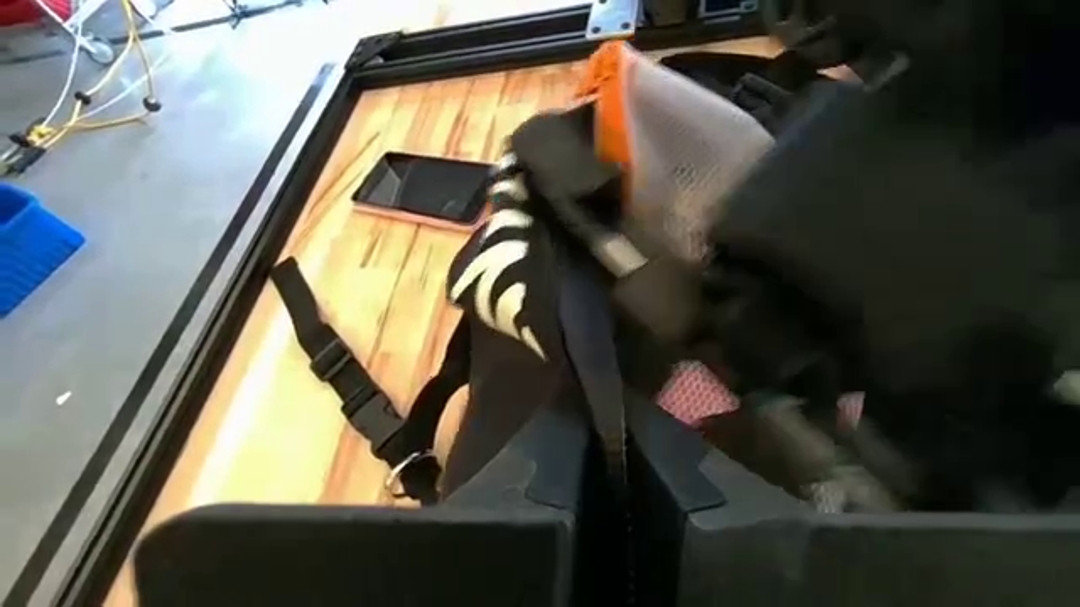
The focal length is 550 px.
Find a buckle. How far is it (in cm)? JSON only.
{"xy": [331, 359], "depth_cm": 44.3}
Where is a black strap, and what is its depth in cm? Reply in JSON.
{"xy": [399, 437], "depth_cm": 37.9}
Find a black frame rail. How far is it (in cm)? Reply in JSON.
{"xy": [515, 42], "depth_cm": 60.0}
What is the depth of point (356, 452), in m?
0.40
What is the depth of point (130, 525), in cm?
41.0
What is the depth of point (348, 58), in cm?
66.5
